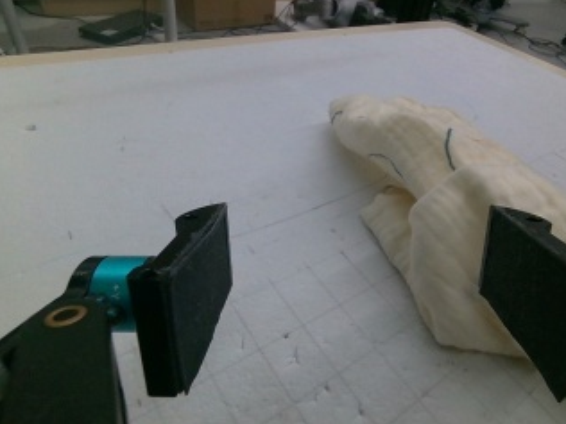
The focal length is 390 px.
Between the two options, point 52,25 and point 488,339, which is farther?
point 52,25

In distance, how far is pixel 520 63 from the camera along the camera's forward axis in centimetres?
44.2

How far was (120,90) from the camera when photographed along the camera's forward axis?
0.954 feet

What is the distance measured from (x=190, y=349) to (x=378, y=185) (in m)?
0.179

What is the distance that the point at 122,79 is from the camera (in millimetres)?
304

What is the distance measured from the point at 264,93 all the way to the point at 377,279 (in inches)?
7.47

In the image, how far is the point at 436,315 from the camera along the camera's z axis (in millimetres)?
153

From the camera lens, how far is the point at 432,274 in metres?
0.153

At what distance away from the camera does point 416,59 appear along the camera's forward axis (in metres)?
0.406

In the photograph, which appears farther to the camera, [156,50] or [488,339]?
[156,50]

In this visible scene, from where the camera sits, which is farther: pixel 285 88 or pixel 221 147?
pixel 285 88

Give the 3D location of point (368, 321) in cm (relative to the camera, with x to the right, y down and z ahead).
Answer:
(3.6, 4.6, 16.1)

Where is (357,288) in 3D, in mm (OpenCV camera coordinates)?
(34, 35, 172)

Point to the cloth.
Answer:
(439,192)

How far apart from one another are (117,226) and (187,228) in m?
0.119

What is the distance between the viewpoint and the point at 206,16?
7.156 feet

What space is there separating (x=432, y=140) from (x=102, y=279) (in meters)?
0.162

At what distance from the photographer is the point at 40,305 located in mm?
156
